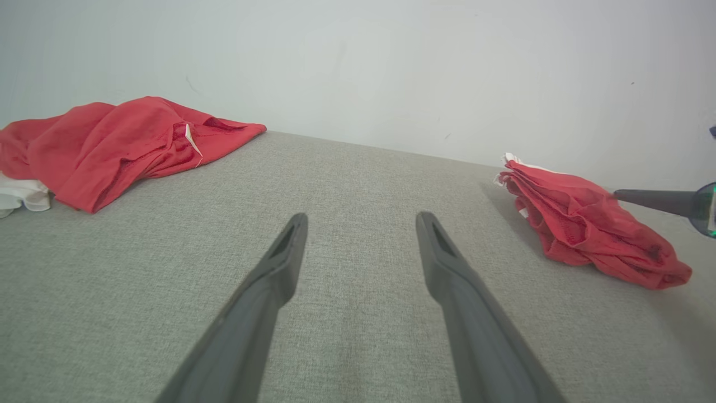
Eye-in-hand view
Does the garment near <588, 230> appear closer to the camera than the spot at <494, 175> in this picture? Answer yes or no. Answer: yes
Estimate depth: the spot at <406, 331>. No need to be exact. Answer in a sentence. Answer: Seen from the camera, the spot at <406, 331> lies at a depth of 193 millimetres.
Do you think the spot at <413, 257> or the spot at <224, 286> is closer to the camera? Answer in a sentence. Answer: Depth-wise, of the spot at <413, 257> and the spot at <224, 286>, the nearer is the spot at <224, 286>.
